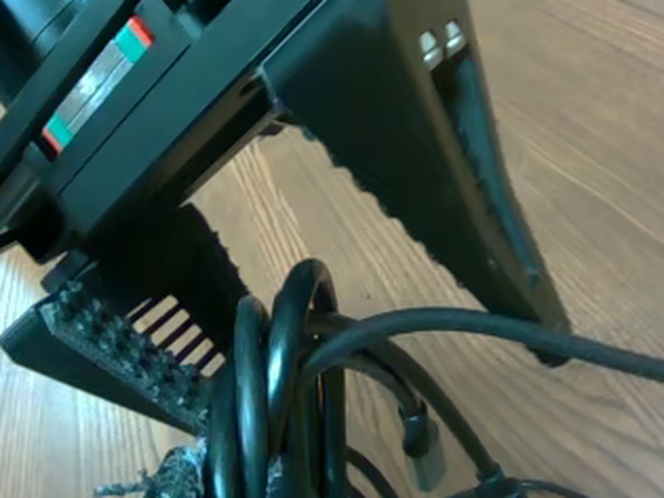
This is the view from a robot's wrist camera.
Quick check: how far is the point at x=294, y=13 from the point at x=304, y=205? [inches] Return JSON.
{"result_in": 22.3}
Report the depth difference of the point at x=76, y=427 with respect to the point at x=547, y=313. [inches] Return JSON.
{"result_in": 17.3}
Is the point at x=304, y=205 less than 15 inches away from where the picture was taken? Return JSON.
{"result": false}
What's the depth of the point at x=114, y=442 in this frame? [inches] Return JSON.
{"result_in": 21.3}
